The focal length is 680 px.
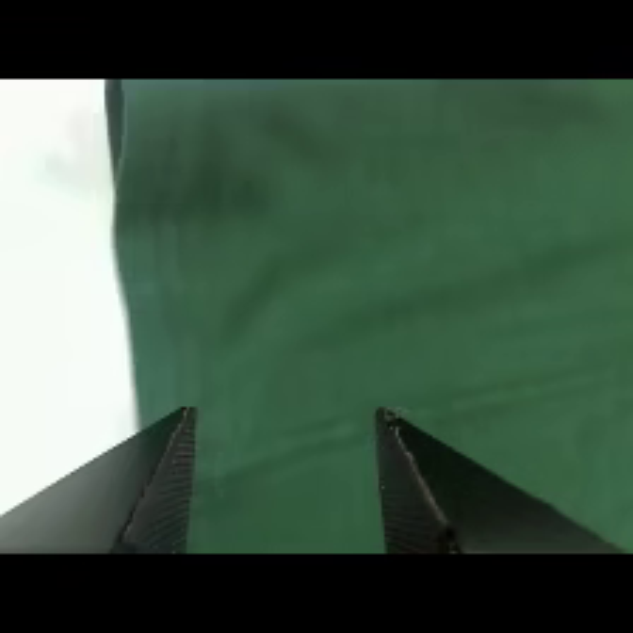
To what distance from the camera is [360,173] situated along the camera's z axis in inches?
9.19

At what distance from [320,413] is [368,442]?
24 millimetres

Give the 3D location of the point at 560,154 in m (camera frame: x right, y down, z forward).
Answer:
(0.102, -0.066, 0.259)

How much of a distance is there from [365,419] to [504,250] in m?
0.084

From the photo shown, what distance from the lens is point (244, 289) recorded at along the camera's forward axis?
0.751 ft

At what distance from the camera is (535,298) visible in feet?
0.887

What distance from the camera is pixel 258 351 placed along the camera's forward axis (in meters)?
0.236

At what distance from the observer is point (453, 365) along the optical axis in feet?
0.868

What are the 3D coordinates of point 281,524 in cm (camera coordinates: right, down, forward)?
(-0.5, 7.4, 25.3)

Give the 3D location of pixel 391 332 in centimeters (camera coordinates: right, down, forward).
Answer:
(3.6, 0.2, 25.2)

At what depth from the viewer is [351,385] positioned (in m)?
0.251

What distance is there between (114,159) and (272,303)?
6.9 centimetres

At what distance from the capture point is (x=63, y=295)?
0.211 meters

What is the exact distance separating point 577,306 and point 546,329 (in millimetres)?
17

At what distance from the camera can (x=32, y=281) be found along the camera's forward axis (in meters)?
0.207

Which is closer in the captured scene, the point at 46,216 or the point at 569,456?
the point at 46,216

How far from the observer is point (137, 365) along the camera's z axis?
0.731 feet

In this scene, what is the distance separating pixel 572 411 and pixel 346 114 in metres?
0.161

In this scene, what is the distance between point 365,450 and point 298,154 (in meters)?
0.113

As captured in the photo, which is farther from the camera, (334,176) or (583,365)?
(583,365)
